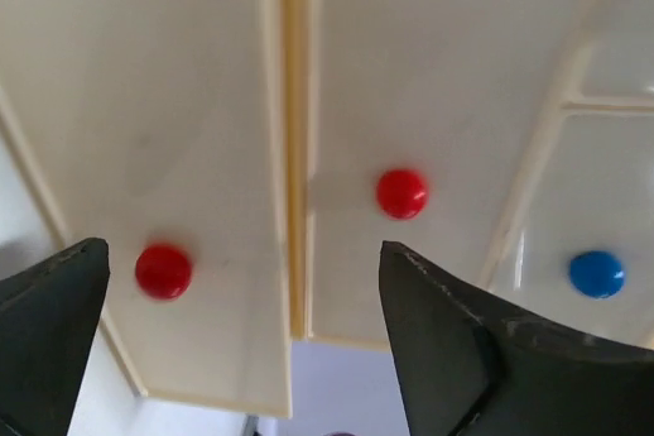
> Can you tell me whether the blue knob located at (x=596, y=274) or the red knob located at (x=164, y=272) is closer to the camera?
The red knob.
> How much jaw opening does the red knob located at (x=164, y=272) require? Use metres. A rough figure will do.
0.02 m.
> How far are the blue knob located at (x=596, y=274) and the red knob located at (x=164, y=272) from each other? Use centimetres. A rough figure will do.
17 cm.
